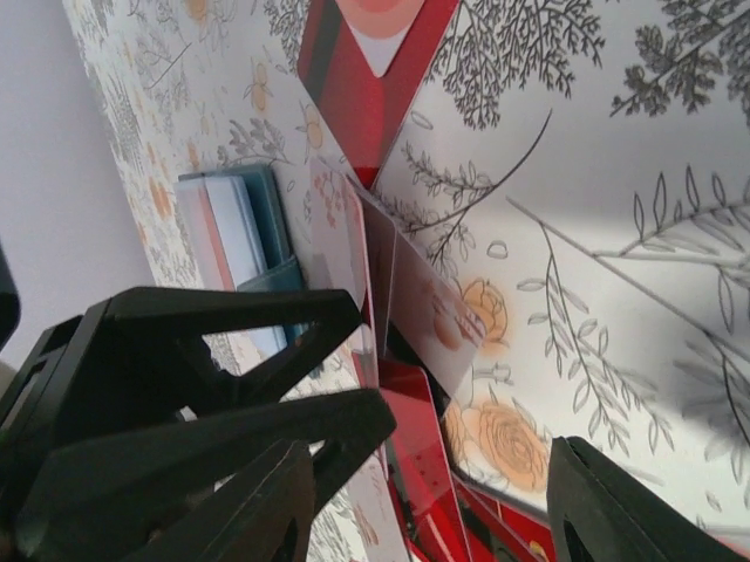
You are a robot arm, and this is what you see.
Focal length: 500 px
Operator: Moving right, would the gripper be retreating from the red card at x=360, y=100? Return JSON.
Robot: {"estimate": true}
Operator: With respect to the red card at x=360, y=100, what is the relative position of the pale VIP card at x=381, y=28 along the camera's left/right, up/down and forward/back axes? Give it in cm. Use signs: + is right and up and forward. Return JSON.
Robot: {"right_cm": 0.8, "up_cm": 1.2, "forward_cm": -1.7}
